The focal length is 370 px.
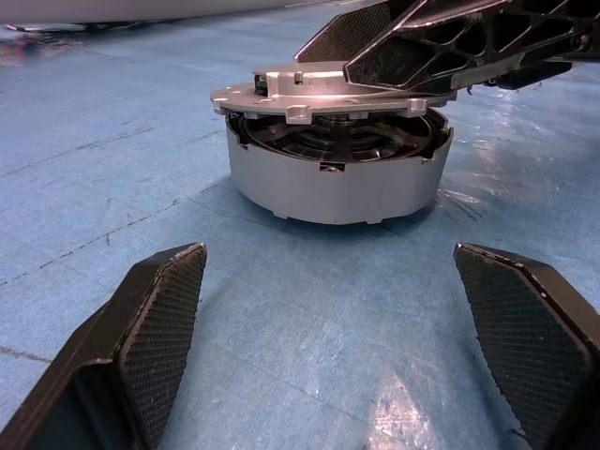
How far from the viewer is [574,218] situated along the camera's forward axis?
0.16m

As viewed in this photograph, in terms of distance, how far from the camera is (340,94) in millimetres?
120

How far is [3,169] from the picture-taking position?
0.18 meters

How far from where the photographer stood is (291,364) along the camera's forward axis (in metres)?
0.10

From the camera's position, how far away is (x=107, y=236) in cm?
14.1

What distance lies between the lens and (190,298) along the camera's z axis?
9.4 centimetres

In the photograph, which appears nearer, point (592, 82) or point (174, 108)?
point (174, 108)

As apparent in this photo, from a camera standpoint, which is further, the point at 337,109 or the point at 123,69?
the point at 123,69

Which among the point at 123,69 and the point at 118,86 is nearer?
the point at 118,86

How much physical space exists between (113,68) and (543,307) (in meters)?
0.40

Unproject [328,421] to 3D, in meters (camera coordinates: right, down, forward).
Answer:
(0.007, 0.045, 0.086)

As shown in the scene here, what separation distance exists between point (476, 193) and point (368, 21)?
0.09 meters

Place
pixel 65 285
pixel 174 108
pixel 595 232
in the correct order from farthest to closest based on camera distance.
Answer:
1. pixel 174 108
2. pixel 595 232
3. pixel 65 285

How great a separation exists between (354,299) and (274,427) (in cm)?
4.6

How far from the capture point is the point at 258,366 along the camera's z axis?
9.8cm

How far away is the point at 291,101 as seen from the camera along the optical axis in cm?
11.3

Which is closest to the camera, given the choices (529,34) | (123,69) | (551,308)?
(551,308)

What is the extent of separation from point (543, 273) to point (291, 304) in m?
0.07

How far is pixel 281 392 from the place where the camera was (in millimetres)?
92

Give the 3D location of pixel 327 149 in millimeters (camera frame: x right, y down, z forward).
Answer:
(10, -28, 127)

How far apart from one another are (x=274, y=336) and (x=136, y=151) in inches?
5.87

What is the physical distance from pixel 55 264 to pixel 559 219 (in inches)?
7.82

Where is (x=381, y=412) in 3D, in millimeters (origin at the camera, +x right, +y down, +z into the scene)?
(20, 44, 88)
